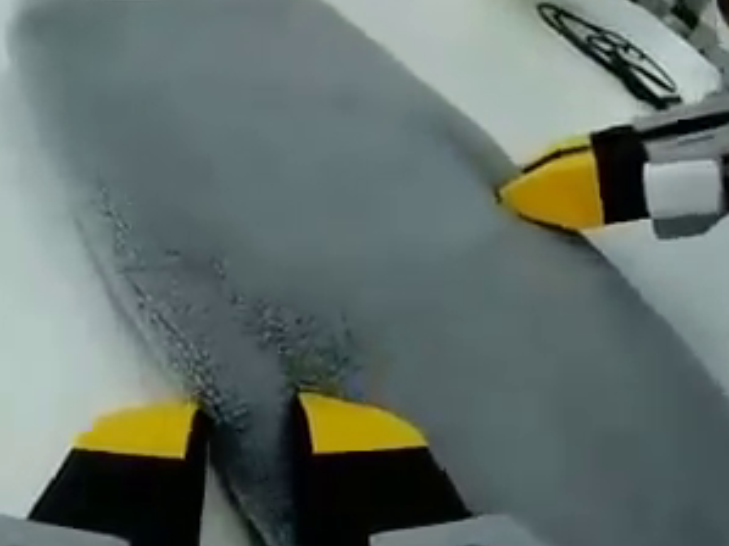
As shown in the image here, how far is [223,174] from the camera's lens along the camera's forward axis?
0.155 metres

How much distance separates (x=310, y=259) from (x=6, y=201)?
97 mm

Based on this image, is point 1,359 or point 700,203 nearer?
point 1,359

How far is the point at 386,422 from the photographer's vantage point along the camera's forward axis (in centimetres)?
10.4

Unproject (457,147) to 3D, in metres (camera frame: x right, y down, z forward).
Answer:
(0.041, -0.053, 0.217)

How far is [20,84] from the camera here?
0.161m

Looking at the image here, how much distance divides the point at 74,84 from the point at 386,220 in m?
0.125

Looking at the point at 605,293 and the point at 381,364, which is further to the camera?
the point at 605,293

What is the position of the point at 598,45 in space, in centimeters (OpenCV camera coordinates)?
(32.1, -27.5, 58.2)

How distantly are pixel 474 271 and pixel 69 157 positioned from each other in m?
0.140

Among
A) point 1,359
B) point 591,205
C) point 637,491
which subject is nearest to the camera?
point 1,359

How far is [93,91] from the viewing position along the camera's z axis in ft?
0.526

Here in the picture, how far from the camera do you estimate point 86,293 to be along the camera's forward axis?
0.421 ft

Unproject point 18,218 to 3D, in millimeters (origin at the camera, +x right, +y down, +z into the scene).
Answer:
(-104, -13, 131)

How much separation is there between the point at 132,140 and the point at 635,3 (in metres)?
1.636

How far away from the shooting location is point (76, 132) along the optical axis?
0.491 ft

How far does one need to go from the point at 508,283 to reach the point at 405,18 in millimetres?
266

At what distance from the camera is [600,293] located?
194 millimetres

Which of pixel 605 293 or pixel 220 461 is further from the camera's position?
pixel 605 293

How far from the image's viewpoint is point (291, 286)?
0.458 feet

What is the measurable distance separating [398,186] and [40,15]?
169mm

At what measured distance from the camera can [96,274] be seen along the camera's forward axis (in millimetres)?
133

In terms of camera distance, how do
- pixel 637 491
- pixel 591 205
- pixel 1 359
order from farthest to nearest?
pixel 591 205 > pixel 637 491 > pixel 1 359
